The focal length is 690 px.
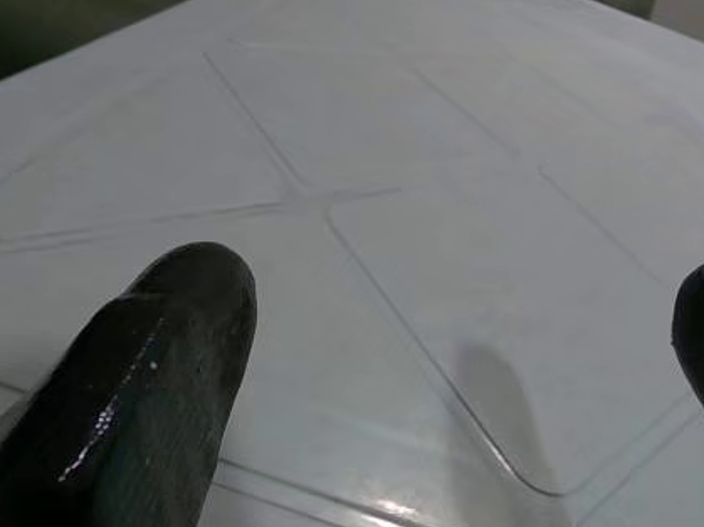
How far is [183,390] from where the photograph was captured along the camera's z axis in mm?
77

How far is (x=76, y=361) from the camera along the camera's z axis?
0.231 feet

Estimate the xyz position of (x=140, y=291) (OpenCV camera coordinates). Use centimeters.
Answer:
(-2.5, 0.3, 8.5)

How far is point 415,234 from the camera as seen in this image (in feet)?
0.684

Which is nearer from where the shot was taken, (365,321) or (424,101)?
(365,321)

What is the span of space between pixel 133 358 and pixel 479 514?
8.4cm

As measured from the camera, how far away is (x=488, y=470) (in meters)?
0.139

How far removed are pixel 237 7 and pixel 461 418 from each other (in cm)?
26.1

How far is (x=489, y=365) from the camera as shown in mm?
168

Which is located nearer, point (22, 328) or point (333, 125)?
point (22, 328)

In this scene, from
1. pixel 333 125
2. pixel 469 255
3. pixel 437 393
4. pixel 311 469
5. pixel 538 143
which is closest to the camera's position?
pixel 311 469

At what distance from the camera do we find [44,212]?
16.4cm

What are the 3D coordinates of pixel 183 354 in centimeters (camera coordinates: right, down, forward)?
(-1.8, 1.0, 7.6)

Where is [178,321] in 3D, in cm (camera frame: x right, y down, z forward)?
(-1.8, 0.6, 7.7)

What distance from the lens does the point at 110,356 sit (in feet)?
0.231

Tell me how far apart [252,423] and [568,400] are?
0.078 metres

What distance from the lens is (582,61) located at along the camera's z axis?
1.559 feet

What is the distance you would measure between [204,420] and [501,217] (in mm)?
169

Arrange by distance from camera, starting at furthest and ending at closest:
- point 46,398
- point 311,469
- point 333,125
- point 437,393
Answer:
point 333,125 → point 437,393 → point 311,469 → point 46,398

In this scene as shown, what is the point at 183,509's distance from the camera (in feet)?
0.266

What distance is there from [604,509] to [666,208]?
188 millimetres

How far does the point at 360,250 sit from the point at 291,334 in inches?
1.72
